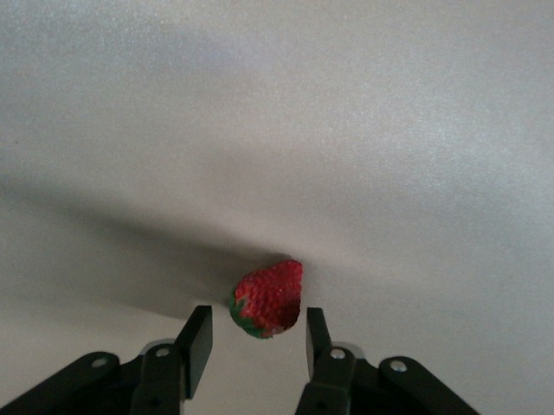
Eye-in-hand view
[request] Range to pixel (518, 34) (millimeters)? No need to be exact. Say it as you would aloud.
[reply] One hundred thirty-seven millimetres.
[request] What's the z-distance of pixel (479, 107) from the camera (millimeters)? No need to be exact. Say it as you would aloud.
[reply] One hundred forty-six millimetres.
[request] Is it the case that pixel (296, 89) lies farther from the camera than pixel (344, 272)?
[reply] No.
[request] Is it more than 200 millimetres from the camera to pixel (416, 162)?
[reply] No.
[request] Estimate depth: pixel (378, 204). (Unit: millimeters) No need to be exact. Say it as you would aloud.
[reply] One hundred fifty-seven millimetres.
